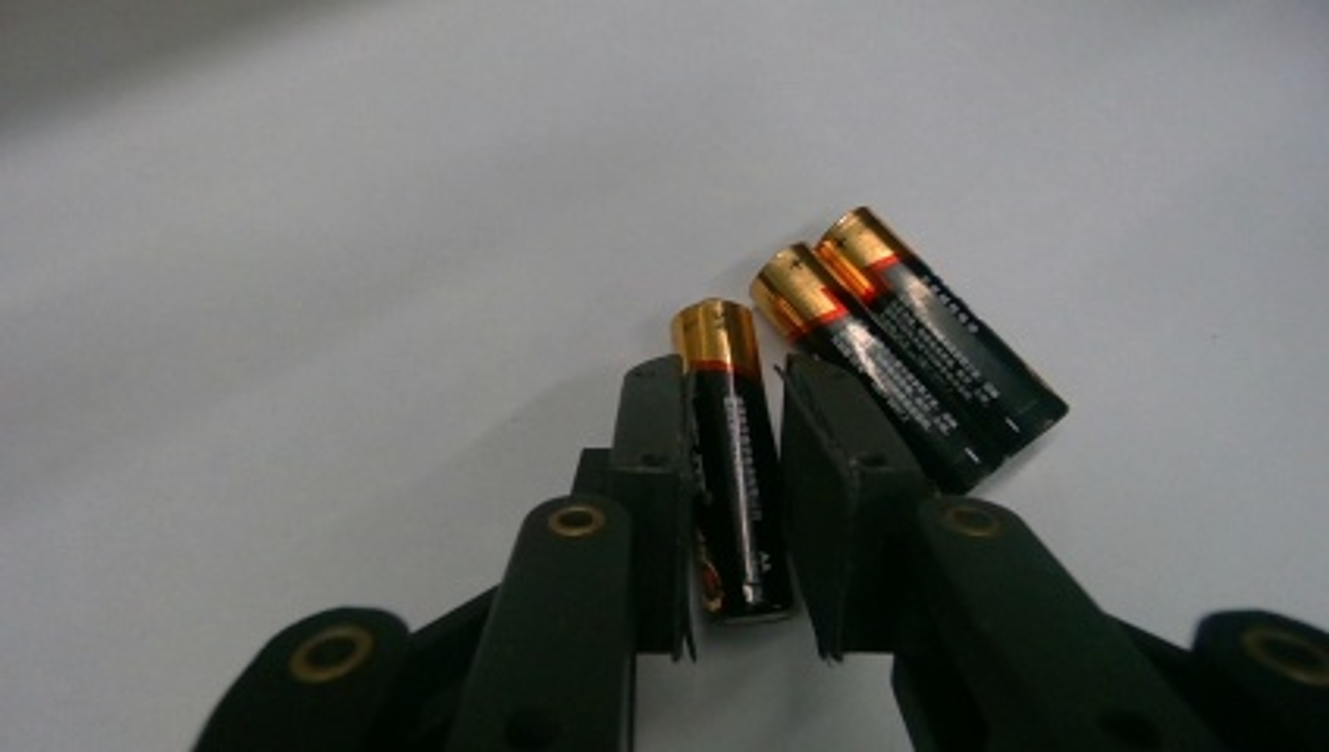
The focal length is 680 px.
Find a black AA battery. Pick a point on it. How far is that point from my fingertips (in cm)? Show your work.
Where the fingertips would meet: pixel (723, 421), depth ≈ 11.4 cm
Black AA battery: pixel (957, 352), depth ≈ 11.4 cm
Forward = object depth - fingertip depth = 11.4 - 11.4 = 0.0 cm
Right of the fingertips ≈ 4.0 cm
Down from the fingertips ≈ -1.1 cm
Straight-line distance = √(forward² + right² + down²) = √(0.0² + 4.0² + (-1.1)²) = 4.1 cm
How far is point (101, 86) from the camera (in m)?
0.140
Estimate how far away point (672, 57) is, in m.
0.153
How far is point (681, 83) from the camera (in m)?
0.149
